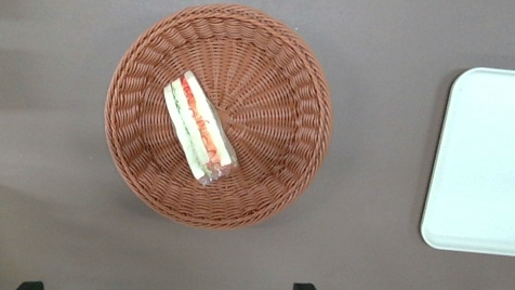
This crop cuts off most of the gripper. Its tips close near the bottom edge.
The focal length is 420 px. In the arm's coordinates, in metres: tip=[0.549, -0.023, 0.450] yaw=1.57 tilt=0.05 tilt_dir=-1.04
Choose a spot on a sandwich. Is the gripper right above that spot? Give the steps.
Sandwich: pixel (198, 127)
Where the gripper would land: (203, 144)
Offset right in the picture ≈ -0.007 m
Offset up in the picture ≈ 0.018 m
Picture right, in the arm's axes = (cos(yaw), sin(yaw)) = (cos(1.57), sin(1.57)) = (0.001, 1.000)
Picture up, in the arm's axes = (-sin(yaw), cos(yaw)) = (-1.000, 0.001)
Move = offset right * picture right + offset up * picture up = -0.007 * (0.001, 1.000) + 0.018 * (-1.000, 0.001) = (-0.018, -0.007) m
Target = tip + move = (0.549, -0.023) + (-0.018, -0.007) = (0.531, -0.030) m
Distance to move = sqrt((-0.018)^2 + (-0.007)^2) = 0.019 m
Lined up (within 0.02 m)? 0.019 < 0.02, so yes
